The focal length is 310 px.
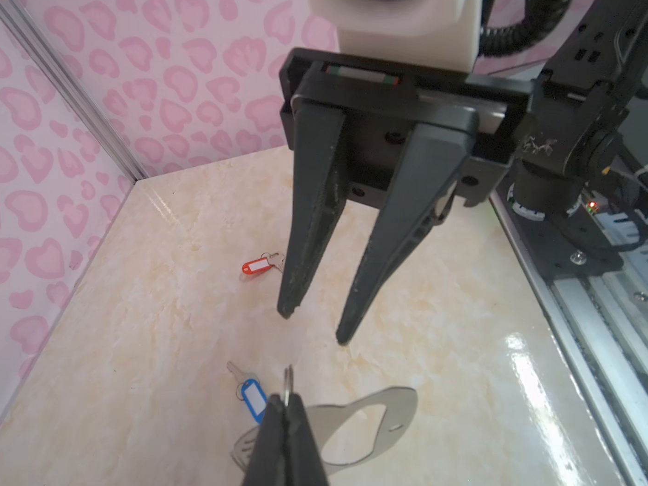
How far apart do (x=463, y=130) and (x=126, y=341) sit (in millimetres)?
506

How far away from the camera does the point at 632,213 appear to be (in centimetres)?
37.4

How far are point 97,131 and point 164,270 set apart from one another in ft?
1.281

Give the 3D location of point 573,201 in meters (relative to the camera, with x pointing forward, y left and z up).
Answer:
(0.391, -0.276, 0.044)

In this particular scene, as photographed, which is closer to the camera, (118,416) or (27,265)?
(118,416)

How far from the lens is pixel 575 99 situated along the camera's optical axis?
311mm

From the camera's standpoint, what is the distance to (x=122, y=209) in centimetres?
65.5

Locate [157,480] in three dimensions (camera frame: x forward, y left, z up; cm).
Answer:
(32.1, 18.1, -24.0)

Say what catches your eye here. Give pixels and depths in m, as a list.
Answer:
- blue key (253, 399): 0.352 m
- red-orange key (258, 265): 0.457 m

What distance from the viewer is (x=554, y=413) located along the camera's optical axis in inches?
12.00

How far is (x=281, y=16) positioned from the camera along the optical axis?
0.543 m

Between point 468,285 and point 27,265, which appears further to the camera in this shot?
point 27,265

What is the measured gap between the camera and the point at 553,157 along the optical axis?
12.88 inches

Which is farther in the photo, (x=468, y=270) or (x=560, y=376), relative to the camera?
(x=468, y=270)

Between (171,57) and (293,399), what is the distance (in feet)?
2.243

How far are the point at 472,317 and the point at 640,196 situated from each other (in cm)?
23.8

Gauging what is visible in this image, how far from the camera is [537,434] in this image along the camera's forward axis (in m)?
0.297

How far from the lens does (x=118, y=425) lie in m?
0.363
